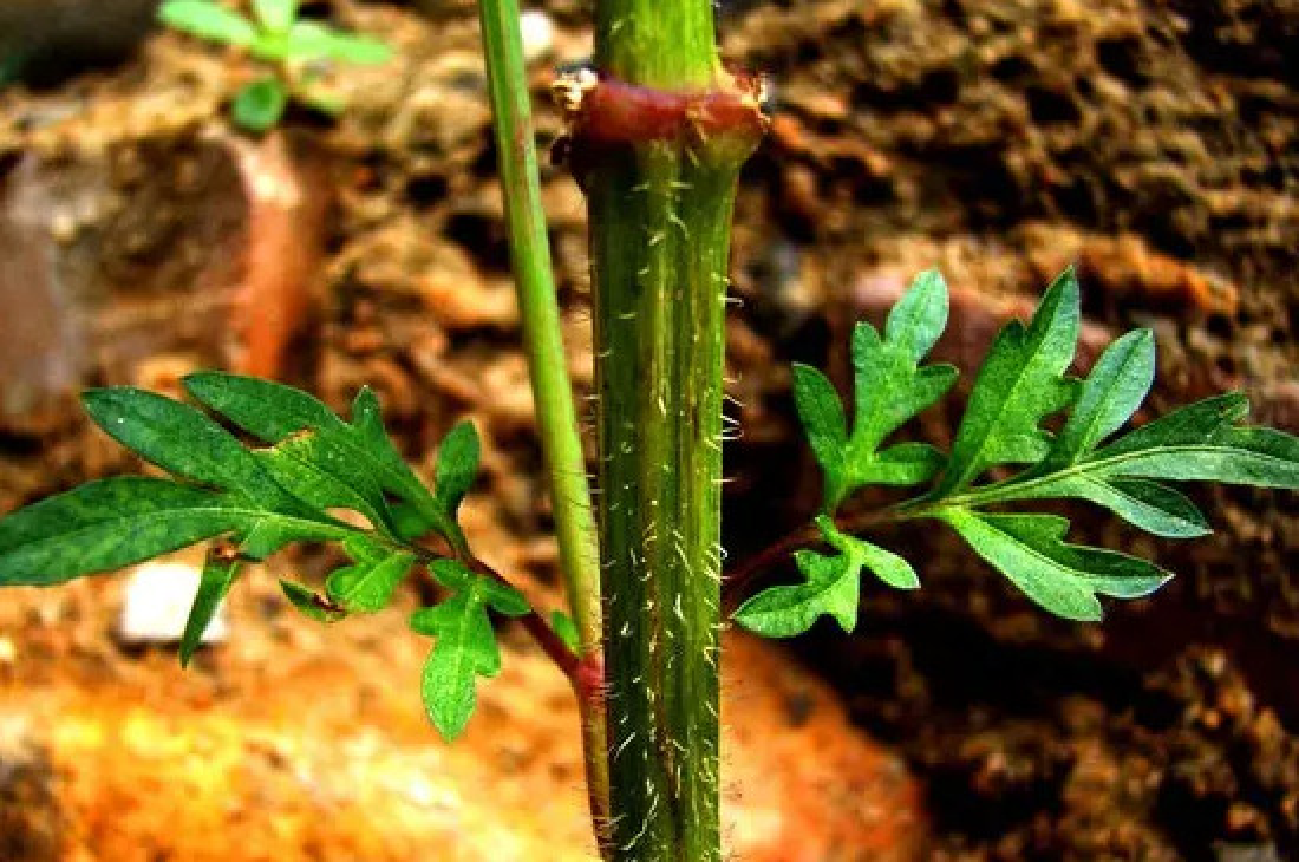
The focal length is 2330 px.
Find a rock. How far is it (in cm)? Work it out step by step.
Position in the image: (164, 605)
Edges: (123, 603), (223, 610)
Size in pixels = √((223 − 123)² + (610 − 603)²) = 100 px
Actual size ≈ 1.1 cm
Distance from the camera = focal length × actual size ÷ size in pixels = 2330 × 1.1 ÷ 100 = 25.6 cm
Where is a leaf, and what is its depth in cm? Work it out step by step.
Position in the image: (331, 445)
Edges: (197, 374), (457, 527)
Size in pixels = √((457 − 197)² + (527 − 374)²) = 302 px
Actual size ≈ 2.2 cm
Distance from the camera = focal length × actual size ÷ size in pixels = 2330 × 2.2 ÷ 302 = 17.0 cm
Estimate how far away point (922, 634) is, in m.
0.251
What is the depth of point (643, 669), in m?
0.171
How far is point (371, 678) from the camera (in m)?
0.261
